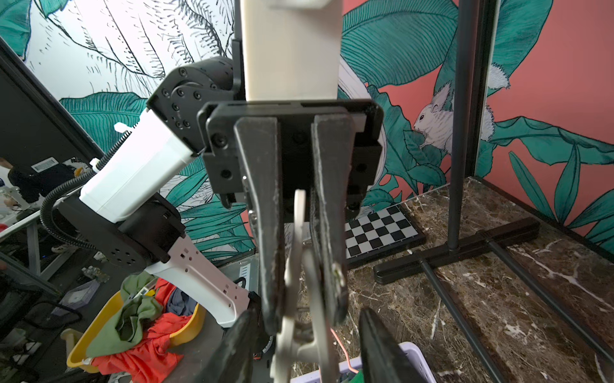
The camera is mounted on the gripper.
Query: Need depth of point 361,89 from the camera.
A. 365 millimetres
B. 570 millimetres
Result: B
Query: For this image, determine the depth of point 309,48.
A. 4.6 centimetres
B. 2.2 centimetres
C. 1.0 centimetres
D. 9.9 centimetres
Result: D
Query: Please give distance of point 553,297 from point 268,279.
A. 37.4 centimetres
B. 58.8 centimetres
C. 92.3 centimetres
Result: B
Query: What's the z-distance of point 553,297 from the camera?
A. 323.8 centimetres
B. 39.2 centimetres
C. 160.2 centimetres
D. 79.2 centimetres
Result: B
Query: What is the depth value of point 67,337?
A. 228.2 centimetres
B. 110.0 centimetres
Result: B
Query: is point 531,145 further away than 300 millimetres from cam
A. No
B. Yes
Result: B
